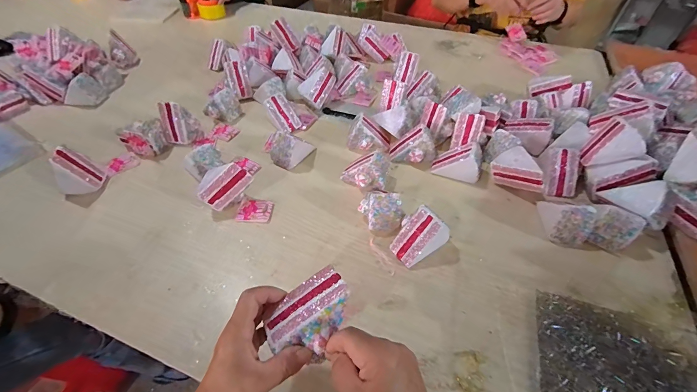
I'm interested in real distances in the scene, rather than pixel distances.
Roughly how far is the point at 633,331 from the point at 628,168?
0.288 metres

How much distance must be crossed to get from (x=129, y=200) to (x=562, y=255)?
0.777 metres

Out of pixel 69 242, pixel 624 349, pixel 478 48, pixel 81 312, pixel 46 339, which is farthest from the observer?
pixel 478 48

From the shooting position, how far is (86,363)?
96.7 centimetres

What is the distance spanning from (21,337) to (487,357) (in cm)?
82.4

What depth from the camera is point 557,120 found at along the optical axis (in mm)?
690

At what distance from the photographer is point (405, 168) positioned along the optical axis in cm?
64.4

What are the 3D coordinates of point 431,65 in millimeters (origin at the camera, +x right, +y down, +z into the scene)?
(289, -457, 1090)

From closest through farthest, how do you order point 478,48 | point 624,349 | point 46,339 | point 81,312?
1. point 624,349
2. point 81,312
3. point 46,339
4. point 478,48

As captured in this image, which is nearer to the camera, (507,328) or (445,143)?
(507,328)

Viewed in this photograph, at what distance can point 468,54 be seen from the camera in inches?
40.65

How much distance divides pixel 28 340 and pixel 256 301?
62.5cm

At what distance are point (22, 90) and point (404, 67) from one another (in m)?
1.016

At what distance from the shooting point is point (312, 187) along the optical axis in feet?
2.020

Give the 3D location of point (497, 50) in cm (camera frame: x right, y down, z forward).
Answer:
(50.0, -48.8, 103.9)

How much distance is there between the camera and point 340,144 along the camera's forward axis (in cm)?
71.4

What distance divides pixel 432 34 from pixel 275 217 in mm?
905

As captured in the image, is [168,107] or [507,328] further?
[168,107]

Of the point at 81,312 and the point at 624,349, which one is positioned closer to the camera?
the point at 624,349

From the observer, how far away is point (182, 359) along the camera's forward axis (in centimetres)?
43.4

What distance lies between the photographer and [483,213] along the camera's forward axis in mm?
563

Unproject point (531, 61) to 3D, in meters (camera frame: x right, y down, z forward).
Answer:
(0.585, -0.429, 0.992)

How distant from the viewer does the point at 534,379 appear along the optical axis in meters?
0.386
